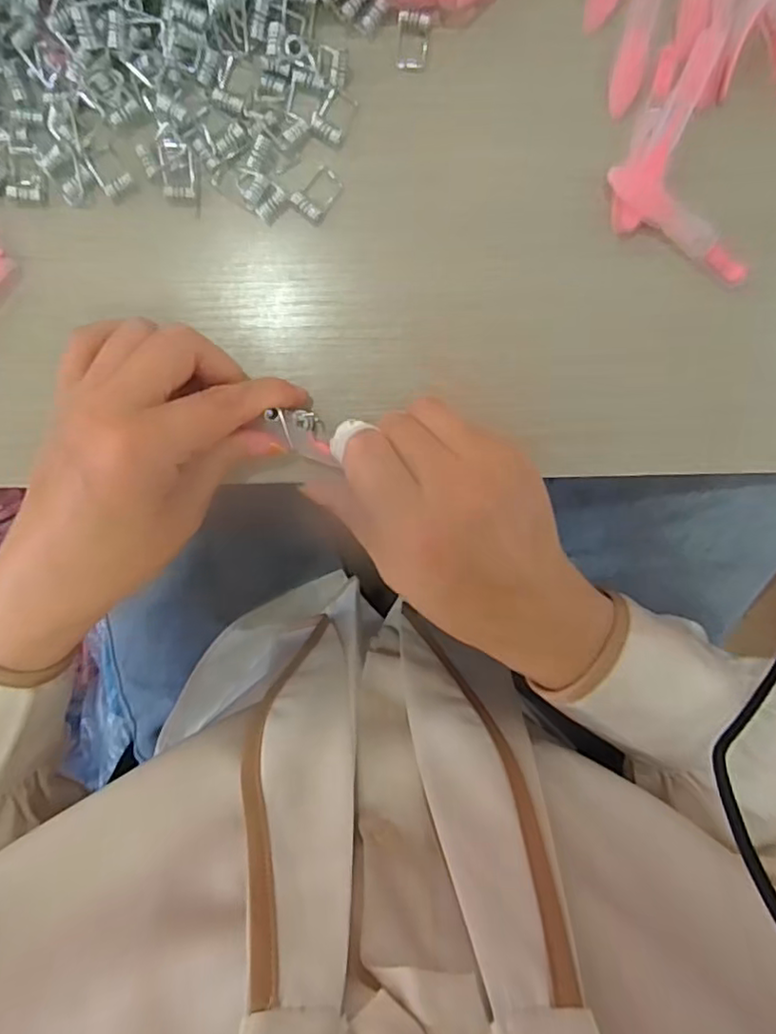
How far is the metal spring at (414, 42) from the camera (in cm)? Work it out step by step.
Edge pixels: (414, 11), (413, 72)
Physical span ≈ 2.7 cm
Span in the image = sqrt((414 - 413)^2 + (72 - 11)^2) = 61 px
Focal length ≈ 630 px
Depth = focal length * physical span / span in the image = 630 * 2.7 / 61 = 27.9 cm
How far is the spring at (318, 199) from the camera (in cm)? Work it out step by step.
Edge pixels: (334, 173), (295, 212)
Physical span ≈ 2.5 cm
Span in the image = sqrt((334 - 295)^2 + (212 - 173)^2) = 55 px
Depth = focal length * physical span / span in the image = 630 * 2.5 / 55 = 28.6 cm
